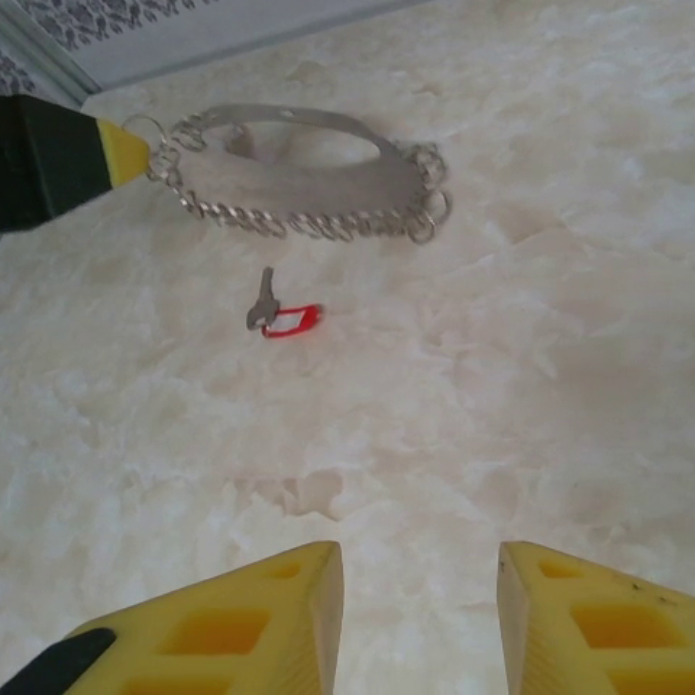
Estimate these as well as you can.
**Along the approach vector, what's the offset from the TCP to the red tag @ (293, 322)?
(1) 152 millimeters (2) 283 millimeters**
2

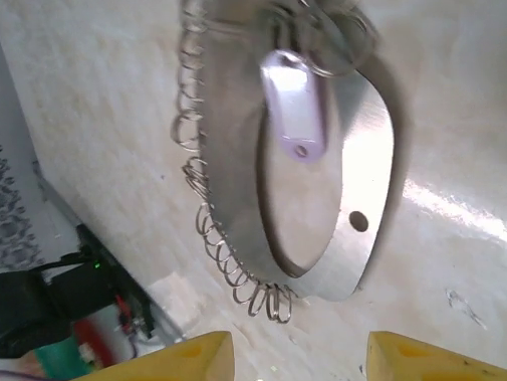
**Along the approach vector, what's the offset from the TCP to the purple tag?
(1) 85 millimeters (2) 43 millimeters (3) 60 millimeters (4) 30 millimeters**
1

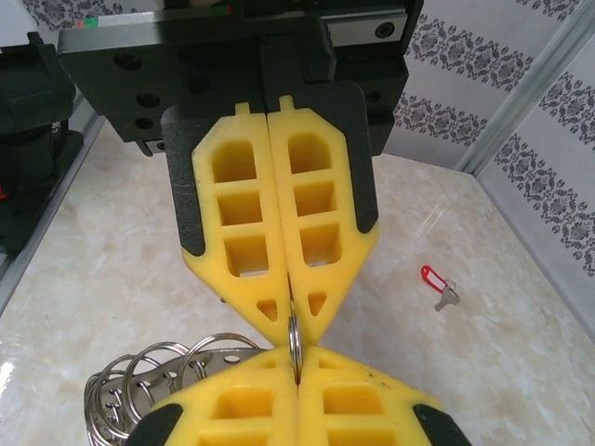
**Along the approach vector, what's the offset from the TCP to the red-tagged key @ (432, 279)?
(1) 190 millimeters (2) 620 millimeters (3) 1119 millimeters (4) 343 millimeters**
4

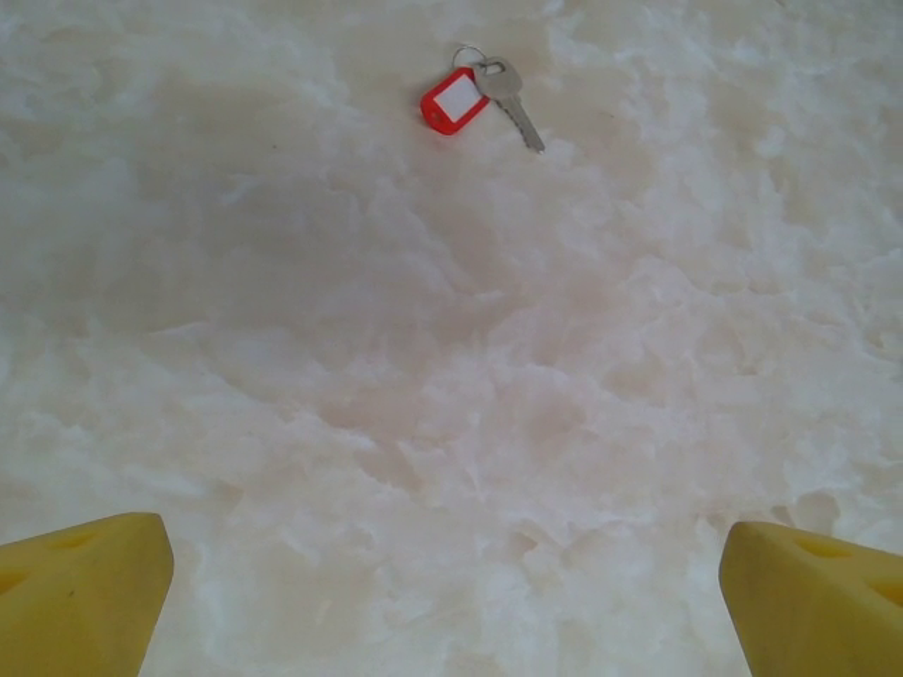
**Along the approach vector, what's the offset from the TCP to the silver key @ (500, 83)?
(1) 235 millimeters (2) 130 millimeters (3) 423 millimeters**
1

